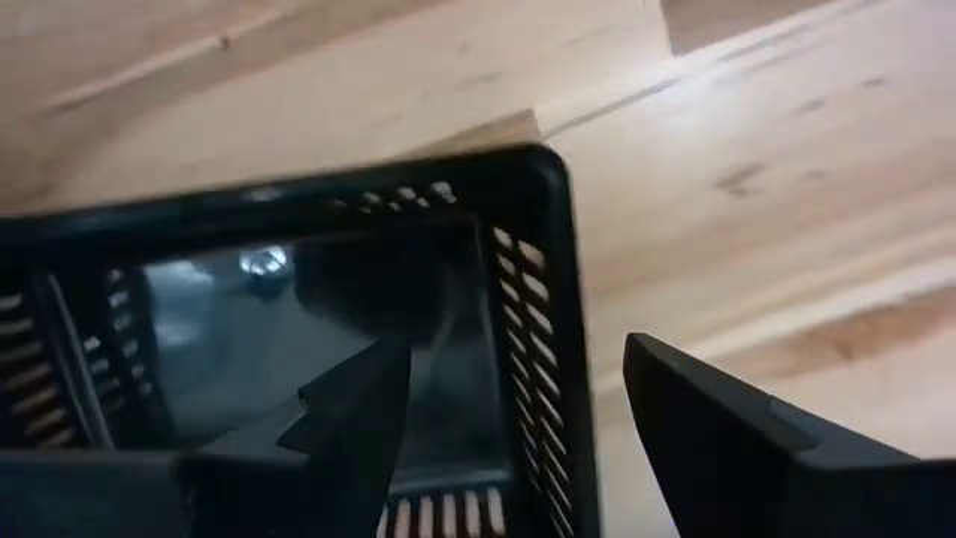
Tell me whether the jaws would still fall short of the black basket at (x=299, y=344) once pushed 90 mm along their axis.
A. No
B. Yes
A.
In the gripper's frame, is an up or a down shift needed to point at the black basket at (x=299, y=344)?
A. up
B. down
B.
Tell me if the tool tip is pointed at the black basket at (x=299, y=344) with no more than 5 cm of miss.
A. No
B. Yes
A.
